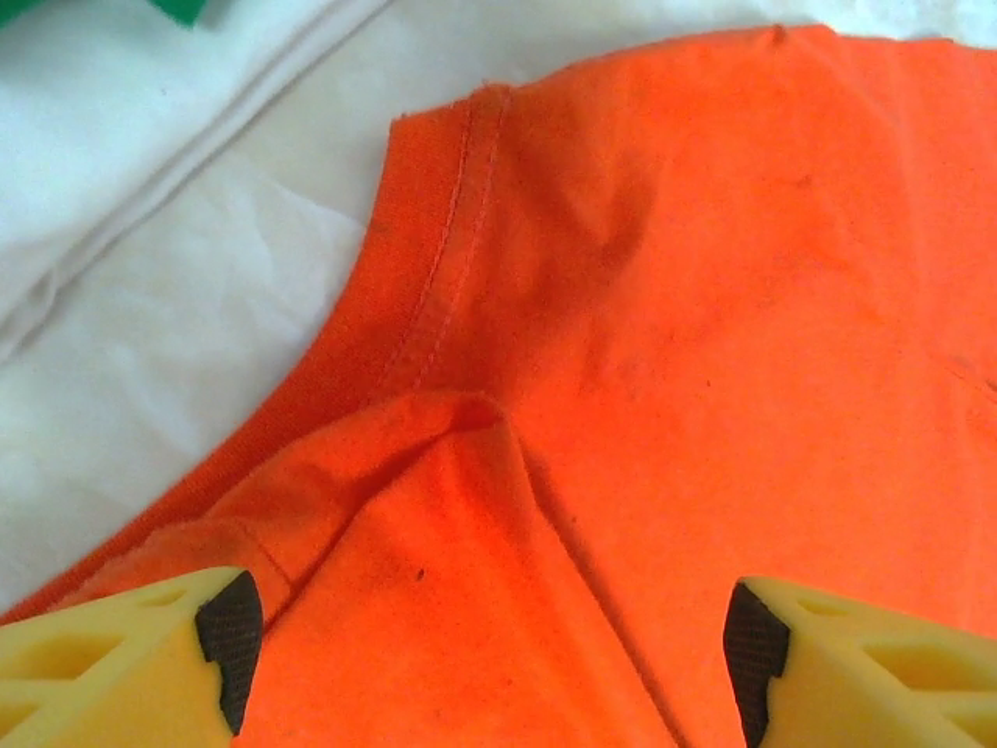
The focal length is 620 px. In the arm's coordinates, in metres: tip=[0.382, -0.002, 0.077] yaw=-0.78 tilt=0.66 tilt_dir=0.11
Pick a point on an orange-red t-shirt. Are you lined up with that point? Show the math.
Orange-red t-shirt: at (701, 310)
Going straight down, the gripper lands at: (383, 531)
Gap right in the image ≈ 0.101 m
Gap up in the image ≈ 0.061 m
Image right, in the arm's axes = (cos(yaw), sin(yaw)) = (cos(-0.78), sin(-0.78)) = (0.711, -0.703)
Image up, in the arm's axes = (-sin(yaw), cos(yaw)) = (0.703, 0.711)
Move = gap right · image right + gap up · image up = 0.101 · (0.711, -0.703) + 0.061 · (0.703, 0.711) = (0.115, -0.028) m
Target = tip + move = (0.382, -0.002) + (0.115, -0.028) = (0.497, -0.030) m
Length of the move = √(0.115² + (-0.028)²) = 0.118 m
Lined up (within 0.02 m)? 0.118 ≥ 0.02, so no
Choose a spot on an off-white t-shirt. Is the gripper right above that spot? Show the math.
Off-white t-shirt: at (92, 141)
Going straight down, the gripper lands at: (383, 531)
Gap right in the image ≈ -0.060 m
Gap up in the image ≈ 0.080 m
Image right, in the arm's axes = (cos(yaw), sin(yaw)) = (cos(-0.78), sin(-0.78)) = (0.711, -0.703)
Image up, in the arm's axes = (-sin(yaw), cos(yaw)) = (0.703, 0.711)
Move = gap right · image right + gap up · image up = -0.060 · (0.711, -0.703) + 0.080 · (0.703, 0.711) = (0.014, 0.099) m
Target = tip + move = (0.382, -0.002) + (0.014, 0.099) = (0.396, 0.097) m
Length of the move = √(0.014² + 0.099²) = 0.100 m
Lined up (within 0.02 m)? 0.100 ≥ 0.02, so no
